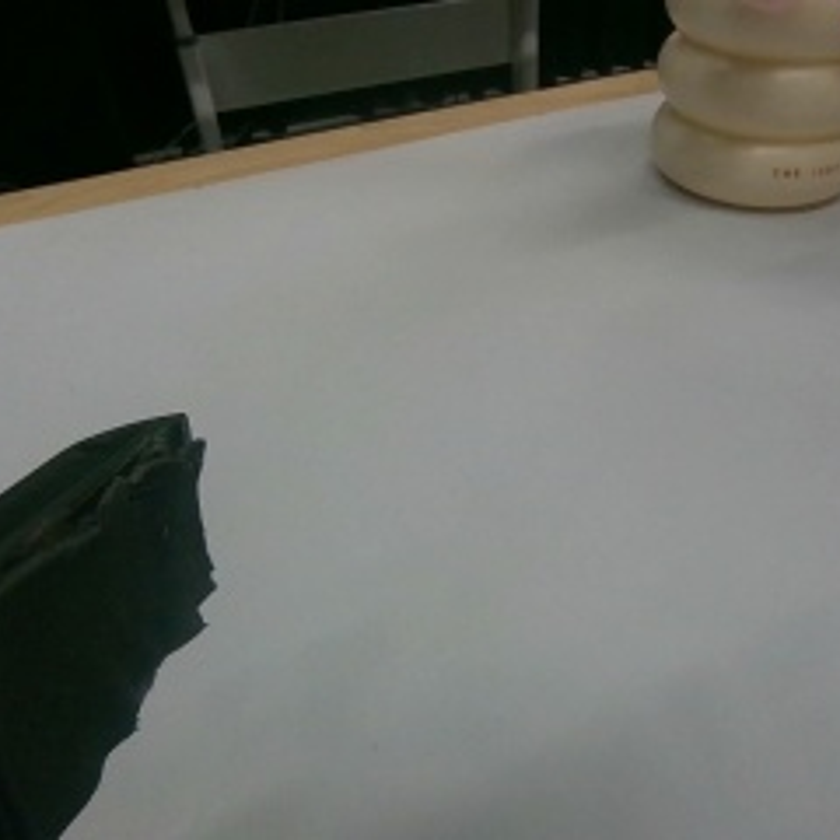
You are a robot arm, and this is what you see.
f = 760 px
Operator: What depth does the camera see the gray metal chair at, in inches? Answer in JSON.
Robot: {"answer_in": 65.1}
